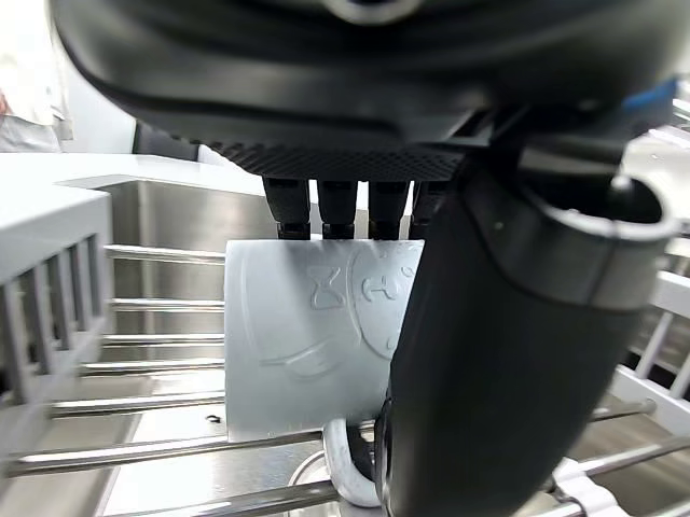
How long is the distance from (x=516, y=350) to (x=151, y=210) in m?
0.333

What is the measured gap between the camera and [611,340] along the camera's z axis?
4.7 centimetres

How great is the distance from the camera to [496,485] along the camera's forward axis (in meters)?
0.058

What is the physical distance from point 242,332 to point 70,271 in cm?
10.3

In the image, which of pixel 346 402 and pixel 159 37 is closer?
pixel 159 37

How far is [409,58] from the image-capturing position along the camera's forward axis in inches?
1.58

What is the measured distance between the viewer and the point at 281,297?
0.098 meters

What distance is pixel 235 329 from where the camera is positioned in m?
0.093

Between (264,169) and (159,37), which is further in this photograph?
(264,169)

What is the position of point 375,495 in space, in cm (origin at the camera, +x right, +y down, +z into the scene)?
(0.4, 5.6, 8.2)

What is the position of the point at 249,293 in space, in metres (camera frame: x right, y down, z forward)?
(-0.034, 0.005, 0.097)

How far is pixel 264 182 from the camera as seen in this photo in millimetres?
103

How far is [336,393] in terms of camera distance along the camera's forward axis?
0.313ft

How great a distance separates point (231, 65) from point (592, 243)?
5.2cm

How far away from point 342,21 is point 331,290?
0.240 ft

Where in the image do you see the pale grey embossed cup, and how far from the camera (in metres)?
[314, 344], 0.096 metres

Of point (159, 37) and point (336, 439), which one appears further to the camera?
point (336, 439)

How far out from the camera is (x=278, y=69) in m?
0.041
